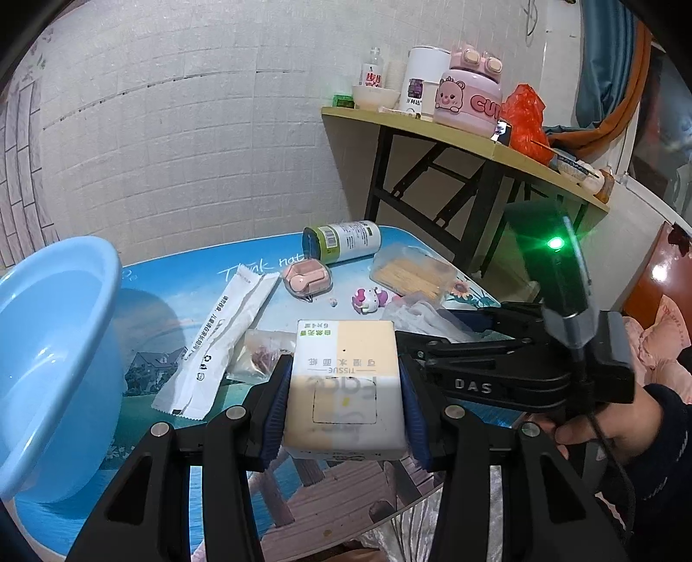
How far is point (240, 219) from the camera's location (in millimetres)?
761

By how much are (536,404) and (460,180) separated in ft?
2.025

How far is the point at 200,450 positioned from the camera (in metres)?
0.062

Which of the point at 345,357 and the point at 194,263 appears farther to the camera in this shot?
the point at 194,263

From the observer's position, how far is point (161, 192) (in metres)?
0.582

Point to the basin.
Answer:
(52, 346)

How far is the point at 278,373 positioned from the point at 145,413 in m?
0.143

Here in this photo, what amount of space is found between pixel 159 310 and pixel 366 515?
261 mm

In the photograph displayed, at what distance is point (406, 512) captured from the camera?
11.8cm

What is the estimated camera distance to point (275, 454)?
7.5 cm

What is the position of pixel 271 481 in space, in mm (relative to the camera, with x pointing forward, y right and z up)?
(128, -45, -115)

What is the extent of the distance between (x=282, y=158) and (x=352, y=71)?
352 mm

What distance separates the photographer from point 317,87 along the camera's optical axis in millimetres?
589

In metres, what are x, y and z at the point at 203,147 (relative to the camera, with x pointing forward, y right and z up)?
(0.570, -0.388, 0.398)

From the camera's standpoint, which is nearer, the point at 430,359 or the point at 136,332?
the point at 430,359

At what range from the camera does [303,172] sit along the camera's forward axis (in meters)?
0.754

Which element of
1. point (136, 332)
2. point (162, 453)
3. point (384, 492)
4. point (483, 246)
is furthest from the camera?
point (483, 246)

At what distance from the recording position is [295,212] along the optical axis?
0.832 meters
